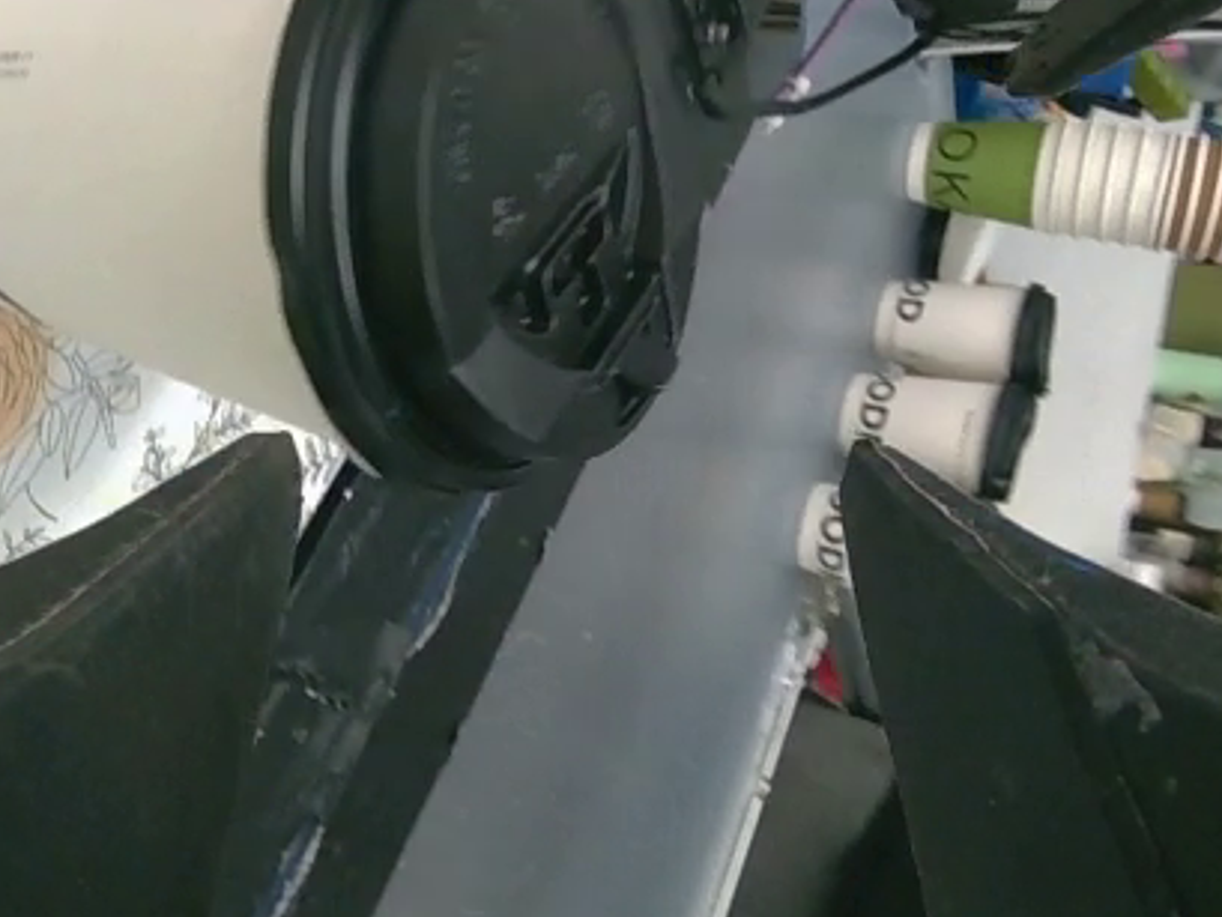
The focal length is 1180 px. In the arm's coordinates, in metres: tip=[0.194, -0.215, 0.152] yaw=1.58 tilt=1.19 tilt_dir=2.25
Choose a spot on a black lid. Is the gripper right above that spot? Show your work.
Black lid: at (488, 321)
Spot straight below the gripper: (478, 447)
Error right in the picture ≈ 0.001 m
Error up in the picture ≈ 0.017 m
Picture right, in the arm's axes = (cos(yaw), sin(yaw)) = (cos(1.58), sin(1.58)) = (-0.009, 1.000)
Picture up, in the arm's axes = (-sin(yaw), cos(yaw)) = (-1.000, -0.009)
Move = error right × picture right + error up × picture up = 0.001 × (-0.009, 1.000) + 0.017 × (-1.000, -0.009) = (-0.017, 0.001) m
Goal = tip + move = (0.194, -0.215) + (-0.017, 0.001) = (0.177, -0.214) m
Length of the move = √((-0.017)² + 0.001²) = 0.017 m
Lined up (within 0.02 m)? 0.017 < 0.02, so yes
